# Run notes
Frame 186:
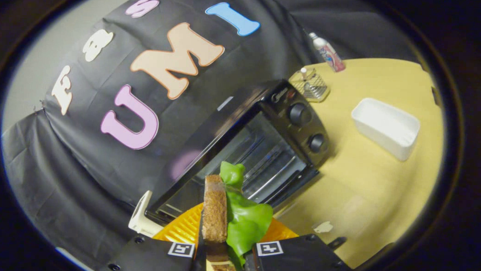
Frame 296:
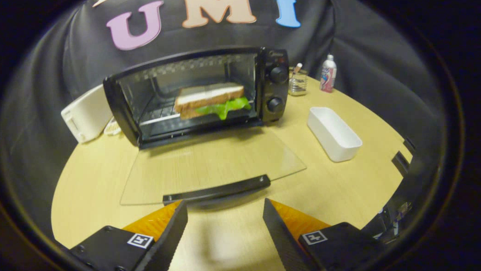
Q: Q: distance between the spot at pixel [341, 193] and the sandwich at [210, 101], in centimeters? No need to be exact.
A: 28
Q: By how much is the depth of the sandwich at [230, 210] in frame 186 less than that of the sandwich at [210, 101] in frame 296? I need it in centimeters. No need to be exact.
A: 14
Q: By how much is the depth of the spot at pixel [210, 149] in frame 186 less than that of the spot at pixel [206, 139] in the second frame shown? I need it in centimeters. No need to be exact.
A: 12
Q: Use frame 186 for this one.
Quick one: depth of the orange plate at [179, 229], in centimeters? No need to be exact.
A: 8
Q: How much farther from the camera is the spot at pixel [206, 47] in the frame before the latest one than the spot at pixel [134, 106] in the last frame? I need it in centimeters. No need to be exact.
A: 33
